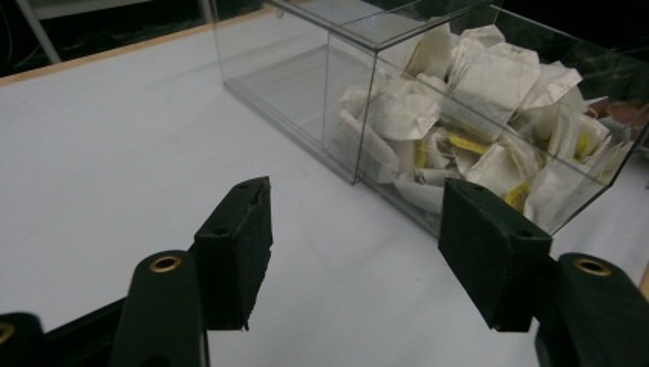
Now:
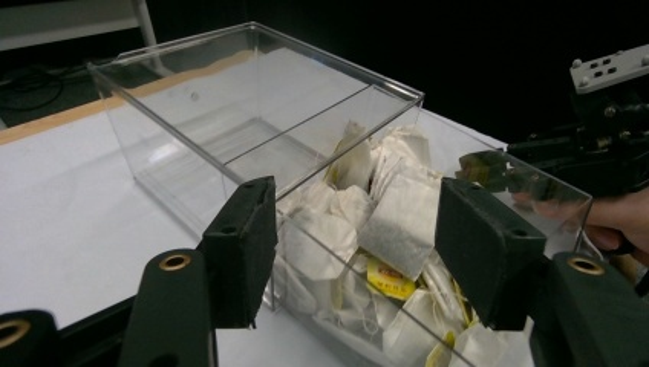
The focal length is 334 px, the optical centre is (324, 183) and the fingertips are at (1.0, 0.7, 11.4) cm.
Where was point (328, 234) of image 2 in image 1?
[411, 107]
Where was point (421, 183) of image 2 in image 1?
[504, 58]
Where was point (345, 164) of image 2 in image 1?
[422, 63]
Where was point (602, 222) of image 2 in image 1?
out of view
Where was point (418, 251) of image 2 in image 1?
[499, 114]
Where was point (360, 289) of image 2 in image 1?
[442, 148]
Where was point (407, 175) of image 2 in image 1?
[491, 52]
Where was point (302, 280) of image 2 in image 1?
[388, 142]
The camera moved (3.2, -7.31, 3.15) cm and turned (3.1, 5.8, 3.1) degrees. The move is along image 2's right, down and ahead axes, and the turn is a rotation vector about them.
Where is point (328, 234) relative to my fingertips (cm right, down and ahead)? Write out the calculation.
Same point in image 1: (411, 107)
Lens distortion: small
Corrected for the turn = (411, 107) rotated by (-3.1, -5.8, -3.1) degrees = (371, 124)
Shift in y = 124 - 234 = -110 px
Pixels from centre = 124 - 183 = -59 px
Depth = (focal length × move down - pixels from centre × move ahead) / shift = (334 × (-7.31) - (-59) × 3.15) / (-110) = (-2441.54 - (-185.85)) / (-110) = -2255.69 / (-110) = 20.5 cm
Right of the camera = (x - centre x) × depth / focal length = (328 - 324) × 20.5 / 334 = 0.2 cm
Down from the camera = (y - centre y) × depth / focal length = (234 - 183) × 20.5 / 334 = 3.1 cm
From the fingertips = (right, down, depth) - fingertips = (0.2, 3.1, 20.5) - (1.0, 0.7, 11.4) = (-0.8, 2.4, 9.1) cm
If I closed now, would that point be between the fingertips? no
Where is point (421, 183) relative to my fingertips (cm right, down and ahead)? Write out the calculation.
Same point in image 1: (504, 58)
Lens distortion: small
Corrected for the turn = (504, 58) rotated by (-3.1, -5.8, -3.1) degrees = (454, 75)
Shift in y = 75 - 183 = -108 px
Pixels from centre = 75 - 183 = -108 px
Depth = (focal length × move down - pixels from centre × move ahead) / shift = (334 × (-7.31) - (-108) × 3.15) / (-108) = (-2441.54 - (-340.2)) / (-108) = -2101.34 / (-108) = 19.5 cm
Right of the camera = (x - centre x) × depth / focal length = (421 - 324) × 19.5 / 334 = 5.7 cm
Down from the camera = (y - centre y) × depth / focal length = (183 - 183) × 19.5 / 334 = 0.0 cm
From the fingertips = (right, down, depth) - fingertips = (5.7, 0.0, 19.5) - (1.0, 0.7, 11.4) = (4.7, -0.7, 8.1) cm
If I closed now, would that point be between the fingertips? no
